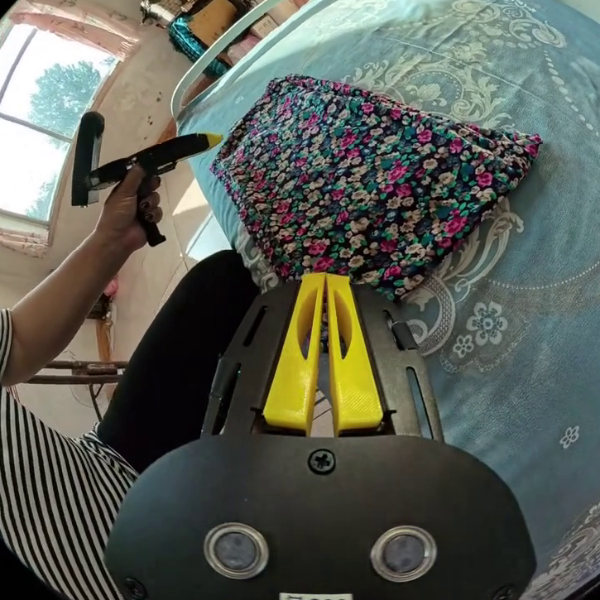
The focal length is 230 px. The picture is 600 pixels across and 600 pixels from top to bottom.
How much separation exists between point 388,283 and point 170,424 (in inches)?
11.67

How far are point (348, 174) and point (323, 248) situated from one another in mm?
82

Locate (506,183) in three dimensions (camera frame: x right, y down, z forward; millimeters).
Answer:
(177, -99, 133)

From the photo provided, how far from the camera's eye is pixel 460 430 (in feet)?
0.504

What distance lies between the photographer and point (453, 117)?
16.9cm

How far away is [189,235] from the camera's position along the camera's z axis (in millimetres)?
1472

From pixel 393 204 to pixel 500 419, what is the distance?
0.215 m

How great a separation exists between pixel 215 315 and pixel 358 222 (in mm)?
202

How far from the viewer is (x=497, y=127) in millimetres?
141

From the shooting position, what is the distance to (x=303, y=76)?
0.252m

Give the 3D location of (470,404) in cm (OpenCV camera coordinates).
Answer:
(14.2, 9.3, 15.3)

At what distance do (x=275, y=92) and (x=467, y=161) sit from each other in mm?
313

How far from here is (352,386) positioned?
0.068 m

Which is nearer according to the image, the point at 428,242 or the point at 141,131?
the point at 428,242

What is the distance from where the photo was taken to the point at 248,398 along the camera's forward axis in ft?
0.219

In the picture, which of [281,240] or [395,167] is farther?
[281,240]

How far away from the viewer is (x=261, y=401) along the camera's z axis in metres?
0.066

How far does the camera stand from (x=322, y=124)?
0.235 meters

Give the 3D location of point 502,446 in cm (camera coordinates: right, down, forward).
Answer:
(16.8, 13.2, 12.7)

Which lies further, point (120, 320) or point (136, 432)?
point (120, 320)

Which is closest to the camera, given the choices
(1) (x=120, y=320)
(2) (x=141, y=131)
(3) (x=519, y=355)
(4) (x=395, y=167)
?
(3) (x=519, y=355)

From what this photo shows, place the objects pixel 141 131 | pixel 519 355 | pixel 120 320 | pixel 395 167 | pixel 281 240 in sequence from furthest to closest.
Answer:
pixel 120 320 > pixel 141 131 > pixel 281 240 > pixel 395 167 > pixel 519 355
